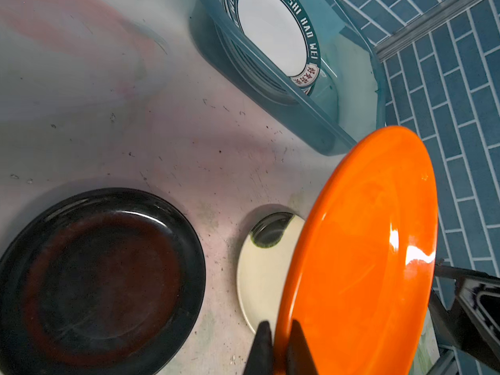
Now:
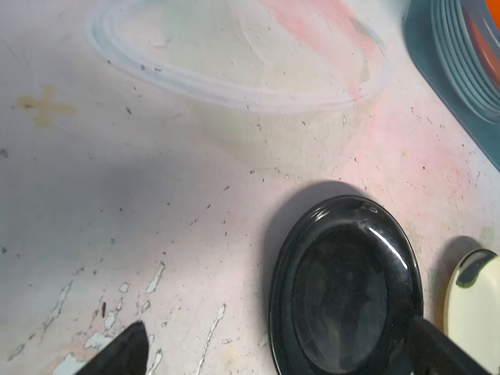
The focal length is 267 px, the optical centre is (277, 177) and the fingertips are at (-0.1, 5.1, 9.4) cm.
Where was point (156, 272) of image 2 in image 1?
out of view
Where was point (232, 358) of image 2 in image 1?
out of view
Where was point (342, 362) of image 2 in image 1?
[112, 341]
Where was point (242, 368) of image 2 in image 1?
out of view
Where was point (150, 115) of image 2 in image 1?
out of view
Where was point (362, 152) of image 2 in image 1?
[139, 146]
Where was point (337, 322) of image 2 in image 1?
[105, 307]
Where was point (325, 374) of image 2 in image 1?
[90, 357]
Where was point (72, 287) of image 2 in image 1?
out of view
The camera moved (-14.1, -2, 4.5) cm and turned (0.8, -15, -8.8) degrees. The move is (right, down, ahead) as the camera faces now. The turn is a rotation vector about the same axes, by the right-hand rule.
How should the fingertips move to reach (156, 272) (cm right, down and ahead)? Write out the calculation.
Same point in image 1: out of view, so can't triangulate
Depth by eye: about 15.7 cm
Right of the camera: about -7.1 cm
Down from the camera: about 5.1 cm
From the fingertips = (right, down, depth) - fingertips = (-7.1, 5.1, 15.7) - (-0.1, 5.1, 9.4) = (-7.0, 0.0, 6.3) cm
Between the fingers? no
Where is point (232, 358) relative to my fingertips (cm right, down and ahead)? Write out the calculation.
Same point in image 1: out of view, so can't triangulate
Depth by eye: about 16.9 cm
Right of the camera: about -2.8 cm
Down from the camera: about 10.7 cm
From the fingertips = (right, down, depth) - fingertips = (-2.8, 10.7, 16.9) - (-0.1, 5.1, 9.4) = (-2.7, 5.6, 7.5) cm
Between the fingers? no
